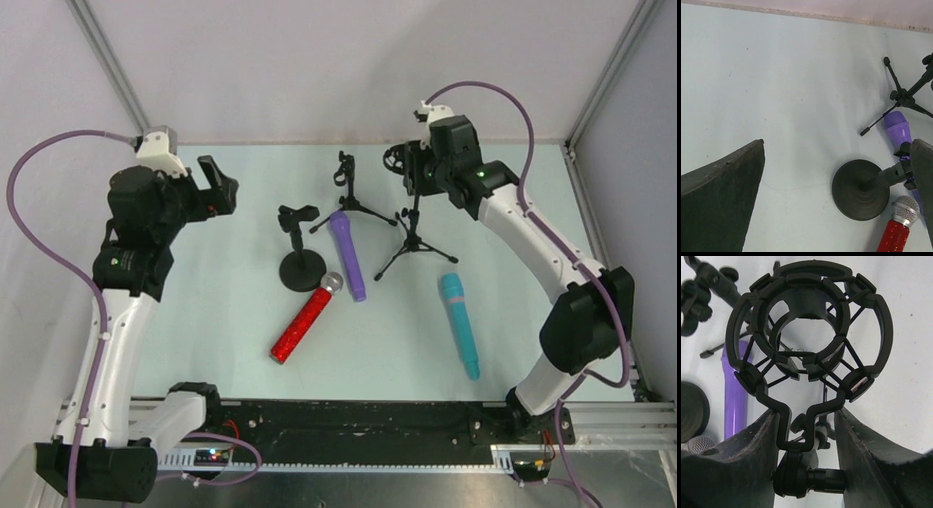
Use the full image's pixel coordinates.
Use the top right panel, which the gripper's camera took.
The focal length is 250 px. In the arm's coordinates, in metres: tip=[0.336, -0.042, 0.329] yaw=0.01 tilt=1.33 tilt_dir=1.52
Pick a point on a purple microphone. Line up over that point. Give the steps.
Purple microphone: pixel (896, 126)
Spot straight below the gripper: (797, 203)
Error right in the image: about 0.181 m
Error up in the image: about 0.143 m
Image right, in the arm's axes = (cos(yaw), sin(yaw)) = (cos(0.01), sin(0.01)) = (1.000, 0.010)
Image up, in the arm's axes = (-sin(yaw), cos(yaw)) = (-0.010, 1.000)
Move = error right * image right + error up * image up = 0.181 * (1.000, 0.010) + 0.143 * (-0.010, 1.000) = (0.180, 0.145) m
New position = tip + move = (0.336, -0.042) + (0.180, 0.145) = (0.516, 0.103) m
Distance to move = sqrt(0.180^2 + 0.145^2) = 0.231 m
Already lined up (within 0.02 m)? 0.231 >= 0.02, so no
